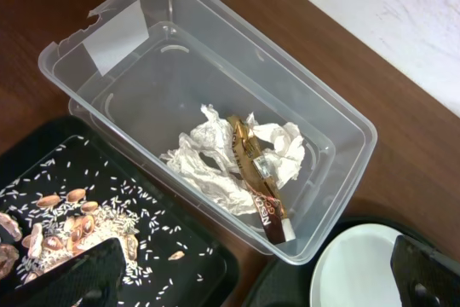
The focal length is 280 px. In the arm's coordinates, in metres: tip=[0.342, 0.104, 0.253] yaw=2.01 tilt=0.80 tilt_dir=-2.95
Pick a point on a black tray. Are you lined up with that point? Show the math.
Black tray: at (64, 141)
Where the gripper would land if it went straight down: (206, 244)
Offset right in the picture ≈ -0.176 m
Offset up in the picture ≈ 0.116 m
Picture right, in the arm's axes = (cos(yaw), sin(yaw)) = (cos(2.01), sin(2.01)) = (-0.425, 0.905)
Picture up, in the arm's axes = (-sin(yaw), cos(yaw)) = (-0.905, -0.425)
Move = offset right × picture right + offset up × picture up = -0.176 × (-0.425, 0.905) + 0.116 × (-0.905, -0.425) = (-0.030, -0.209) m
Target = tip + move = (0.342, 0.104) + (-0.030, -0.209) = (0.312, -0.105) m
Distance to move = √((-0.030)² + (-0.209)²) = 0.211 m
Lined up (within 0.02 m)? 0.211 ≥ 0.02, so no
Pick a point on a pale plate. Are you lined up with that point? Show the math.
Pale plate: at (353, 281)
Where the gripper would land if it went straight down: (206, 244)
Offset right in the picture ≈ 0.198 m
Offset up in the picture ≈ -0.047 m
Picture right, in the arm's axes = (cos(yaw), sin(yaw)) = (cos(2.01), sin(2.01)) = (-0.425, 0.905)
Picture up, in the arm's axes = (-sin(yaw), cos(yaw)) = (-0.905, -0.425)
Move = offset right × picture right + offset up × picture up = 0.198 × (-0.425, 0.905) + (-0.047) × (-0.905, -0.425) = (-0.042, 0.199) m
Target = tip + move = (0.342, 0.104) + (-0.042, 0.199) = (0.300, 0.303) m
Distance to move = √((-0.042)² + 0.199²) = 0.203 m
Lined up (within 0.02 m)? 0.203 ≥ 0.02, so no
